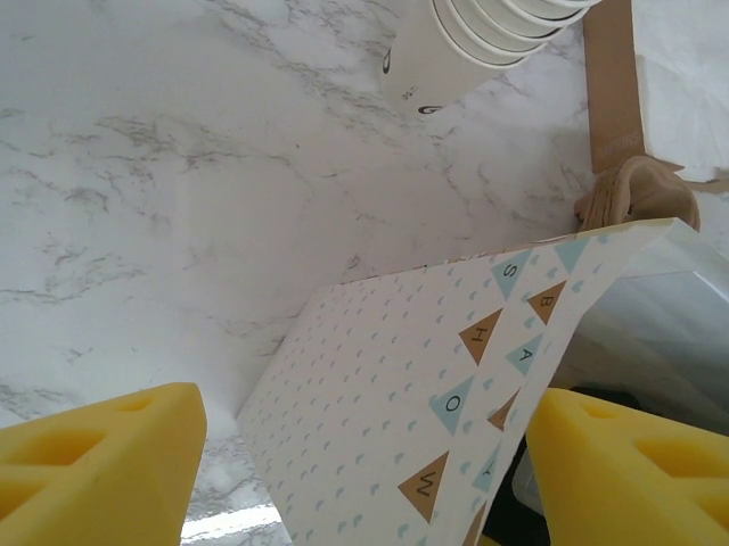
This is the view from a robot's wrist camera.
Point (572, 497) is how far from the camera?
76 mm
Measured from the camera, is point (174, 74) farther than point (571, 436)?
Yes
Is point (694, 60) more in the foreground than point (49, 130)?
No
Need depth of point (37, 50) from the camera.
288 mm
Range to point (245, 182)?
329 mm
